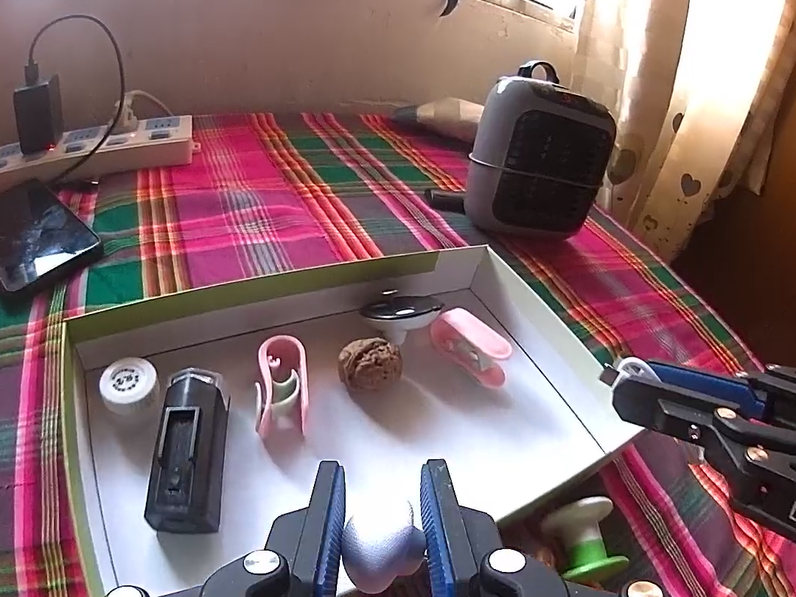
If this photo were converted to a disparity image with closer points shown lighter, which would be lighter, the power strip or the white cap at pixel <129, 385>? the white cap
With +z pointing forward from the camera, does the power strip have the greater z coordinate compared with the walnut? yes
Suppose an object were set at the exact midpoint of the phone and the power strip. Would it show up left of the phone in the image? no
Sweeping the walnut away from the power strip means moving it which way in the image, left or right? right
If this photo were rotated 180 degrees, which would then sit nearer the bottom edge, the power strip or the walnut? the power strip
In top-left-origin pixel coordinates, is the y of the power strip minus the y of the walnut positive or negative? negative
